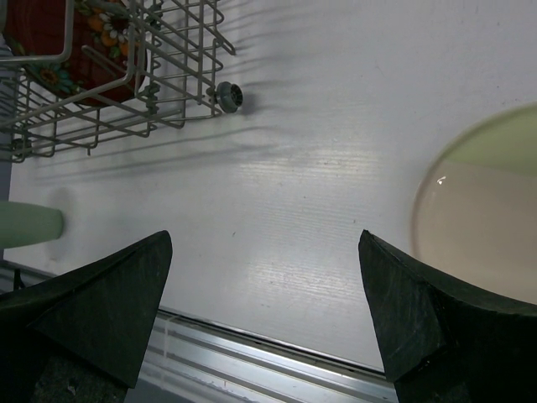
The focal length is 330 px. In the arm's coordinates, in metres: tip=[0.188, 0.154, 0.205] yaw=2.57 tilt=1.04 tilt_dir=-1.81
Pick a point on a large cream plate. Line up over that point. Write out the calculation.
Large cream plate: pixel (482, 210)
Spot straight below the gripper: (370, 232)
Offset right in the picture ≈ 0.095 m
Offset up in the picture ≈ 0.020 m
Picture right, in the arm's axes = (cos(yaw), sin(yaw)) = (cos(2.57), sin(2.57)) = (-0.841, 0.541)
Picture up, in the arm's axes = (-sin(yaw), cos(yaw)) = (-0.541, -0.841)
Move = offset right × picture right + offset up × picture up = 0.095 × (-0.841, 0.541) + 0.020 × (-0.541, -0.841) = (-0.091, 0.035) m
New position = tip + move = (0.188, 0.154) + (-0.091, 0.035) = (0.097, 0.189) m
Length of the move = √((-0.091)² + 0.035²) = 0.097 m
Lined up already (within 0.02 m)? 0.097 ≥ 0.02, so no
